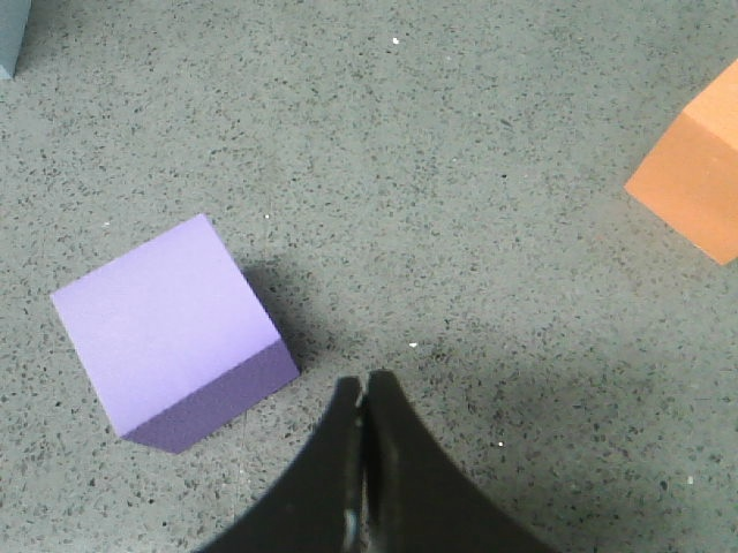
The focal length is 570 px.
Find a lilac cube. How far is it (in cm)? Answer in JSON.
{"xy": [180, 348], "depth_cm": 19.6}
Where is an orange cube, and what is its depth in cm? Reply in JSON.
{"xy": [685, 181], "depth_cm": 25.6}
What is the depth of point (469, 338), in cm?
25.8
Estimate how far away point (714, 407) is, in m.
0.246
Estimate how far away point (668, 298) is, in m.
0.265
